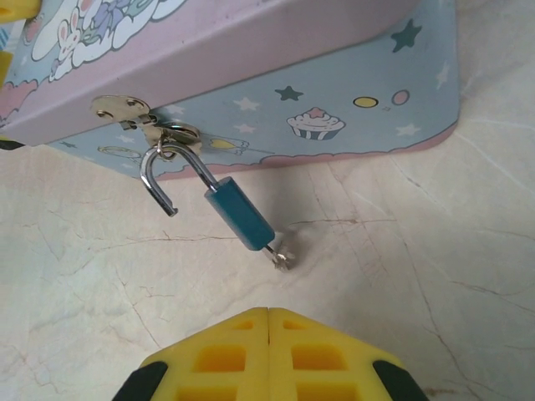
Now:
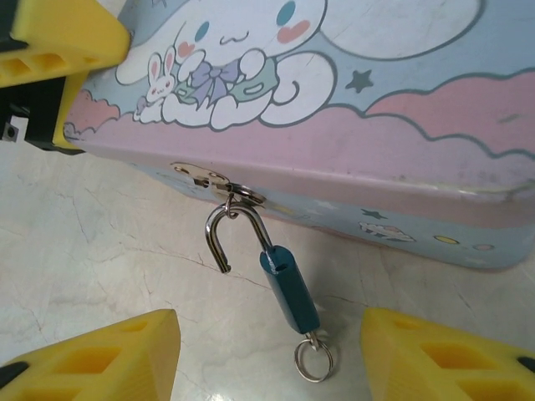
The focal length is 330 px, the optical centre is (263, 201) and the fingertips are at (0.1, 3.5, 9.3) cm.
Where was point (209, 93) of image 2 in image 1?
[109, 25]
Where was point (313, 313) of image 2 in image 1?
[264, 224]
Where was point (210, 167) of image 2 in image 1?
[122, 90]
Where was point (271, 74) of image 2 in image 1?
out of view
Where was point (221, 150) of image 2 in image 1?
[123, 61]
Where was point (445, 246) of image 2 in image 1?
[370, 116]
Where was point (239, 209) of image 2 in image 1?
[172, 147]
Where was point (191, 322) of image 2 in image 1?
[168, 297]
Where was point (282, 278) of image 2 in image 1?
[222, 197]
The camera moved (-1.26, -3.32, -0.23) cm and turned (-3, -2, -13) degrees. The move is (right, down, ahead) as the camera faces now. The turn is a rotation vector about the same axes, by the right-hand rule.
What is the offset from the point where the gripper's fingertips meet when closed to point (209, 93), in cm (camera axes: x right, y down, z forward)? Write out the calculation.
Match in image 1: (109, 25)
Lens distortion: small
Without the rotation = (109, 25) rotated by (3, 2, 13) degrees = (164, -25)
Parallax in y = -25 − 93 = -118 px
Pixels from centre = -25 − 201 = -226 px
Depth = (focal length × move down − pixels from centre × move ahead) / parallax = (330 × (-3.32) − (-226) × (-0.23)) / (-118) = (-1095.6 − 51.98) / (-118) = -1147.58 / (-118) = 9.7 cm
Right of the camera = (x − centre x) × depth / focal length = (209 − 263) × 9.7 / 330 = -1.6 cm
Down from the camera = (y − centre y) × depth / focal length = (93 − 201) × 9.7 / 330 = -3.2 cm
Offset = (right, down, depth) − fingertips = (-1.6, -3.2, 9.7) − (0.1, 3.5, 9.3) = (-1.7, -6.7, 0.4) cm
Between the fingers? no
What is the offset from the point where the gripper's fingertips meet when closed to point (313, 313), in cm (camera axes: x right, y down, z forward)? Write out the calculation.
Match in image 1: (264, 224)
Lens distortion: small
Without the rotation = (264, 224) rotated by (3, 2, 13) degrees = (272, 208)
Parallax in y = 208 − 313 = -105 px
Pixels from centre = 208 − 201 = 7 px
Depth = (focal length × move down − pixels from centre × move ahead) / parallax = (330 × (-3.32) − 7 × (-0.23)) / (-105) = (-1095.6 − (-1.61)) / (-105) = -1093.99 / (-105) = 10.4 cm
Right of the camera = (x − centre x) × depth / focal length = (313 − 263) × 10.4 / 330 = 1.6 cm
Down from the camera = (y − centre y) × depth / focal length = (313 − 201) × 10.4 / 330 = 3.5 cm
Offset = (right, down, depth) − fingertips = (1.6, 3.5, 10.4) − (0.1, 3.5, 9.3) = (1.5, 0.0, 1.1) cm
Between the fingers? maybe
